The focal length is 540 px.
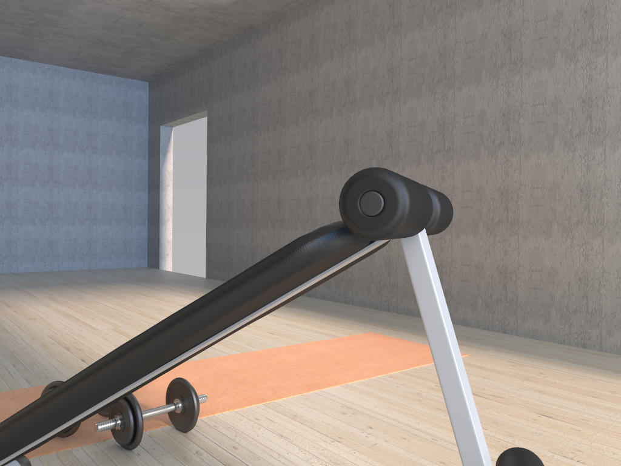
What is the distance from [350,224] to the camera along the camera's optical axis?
60cm

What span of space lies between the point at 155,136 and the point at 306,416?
262 inches

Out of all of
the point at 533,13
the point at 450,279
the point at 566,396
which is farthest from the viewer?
the point at 450,279

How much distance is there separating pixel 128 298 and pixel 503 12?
147 inches

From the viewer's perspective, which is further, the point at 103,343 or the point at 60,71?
the point at 60,71

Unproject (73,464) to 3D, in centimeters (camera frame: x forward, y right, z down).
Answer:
(151, -67, 65)

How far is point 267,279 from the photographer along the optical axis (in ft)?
2.25

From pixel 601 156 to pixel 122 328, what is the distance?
301 cm

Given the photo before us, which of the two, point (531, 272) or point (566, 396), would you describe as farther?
point (531, 272)

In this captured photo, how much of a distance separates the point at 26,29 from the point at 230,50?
220cm

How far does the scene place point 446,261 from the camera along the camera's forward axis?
3763 mm

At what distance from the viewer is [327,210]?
477 centimetres

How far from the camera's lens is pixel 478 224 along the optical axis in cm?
356

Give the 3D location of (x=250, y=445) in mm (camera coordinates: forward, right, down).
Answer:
(1652, -184, 653)

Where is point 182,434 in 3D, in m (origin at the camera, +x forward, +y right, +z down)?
(1.73, -0.41, 0.65)

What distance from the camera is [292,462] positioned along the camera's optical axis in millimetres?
1539

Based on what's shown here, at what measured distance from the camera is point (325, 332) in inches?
134

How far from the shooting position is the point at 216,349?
2.90 metres

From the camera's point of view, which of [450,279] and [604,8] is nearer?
[604,8]

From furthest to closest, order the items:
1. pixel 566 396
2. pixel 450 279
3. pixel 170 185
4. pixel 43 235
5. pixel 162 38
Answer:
1. pixel 170 185
2. pixel 43 235
3. pixel 162 38
4. pixel 450 279
5. pixel 566 396

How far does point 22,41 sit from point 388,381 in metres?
6.12

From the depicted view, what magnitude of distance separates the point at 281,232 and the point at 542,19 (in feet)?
9.79

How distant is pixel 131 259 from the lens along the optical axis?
7.95m
